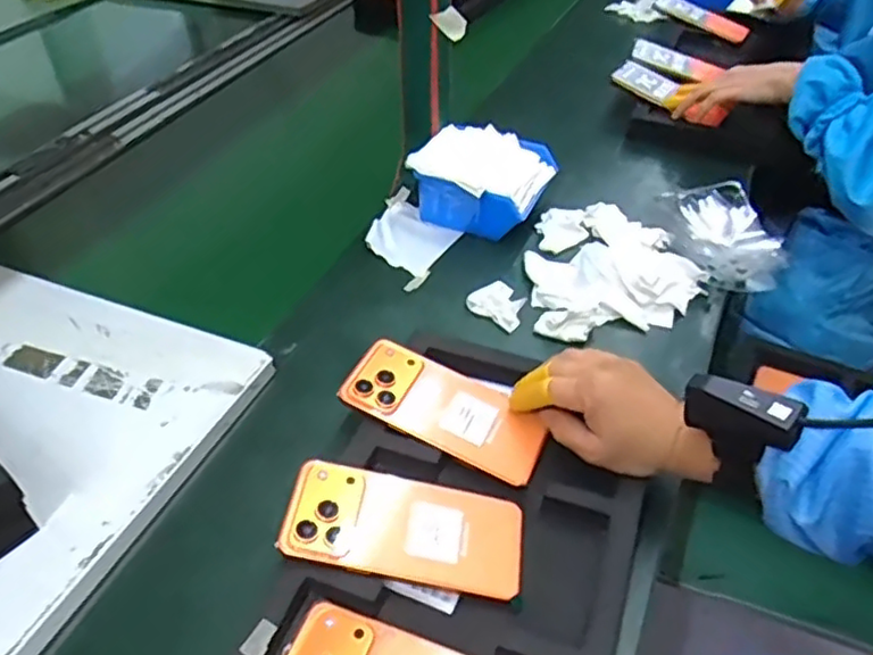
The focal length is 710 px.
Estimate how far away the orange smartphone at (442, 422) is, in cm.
57.8
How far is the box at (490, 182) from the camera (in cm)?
82.3
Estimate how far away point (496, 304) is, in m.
0.706
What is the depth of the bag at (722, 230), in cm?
80.6
